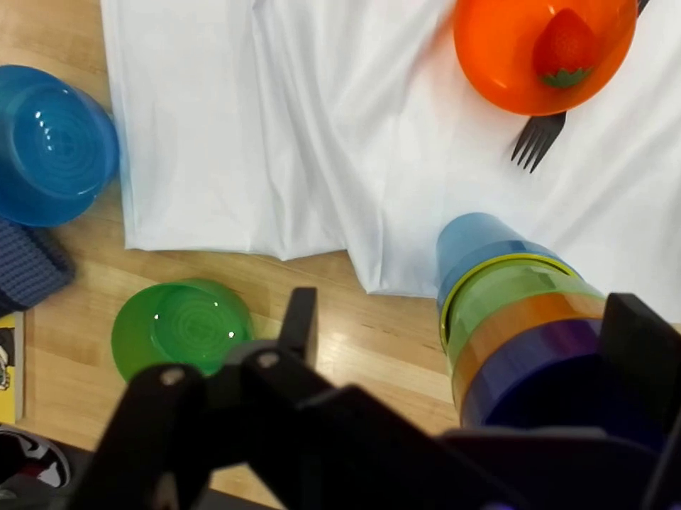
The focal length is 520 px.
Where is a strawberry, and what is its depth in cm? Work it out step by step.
Pixel: (565, 45)
Edge pixels: (542, 31), (587, 75)
Size in the image = √((587 − 542)² + (75 − 31)²) = 63 px
Physical size ≈ 4.3 cm
Distance from the camera = focal length × physical size ÷ size in the image = 520 × 4.3 ÷ 63 = 35.5 cm
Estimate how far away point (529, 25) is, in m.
0.375
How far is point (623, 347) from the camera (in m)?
0.148
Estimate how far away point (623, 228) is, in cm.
42.2
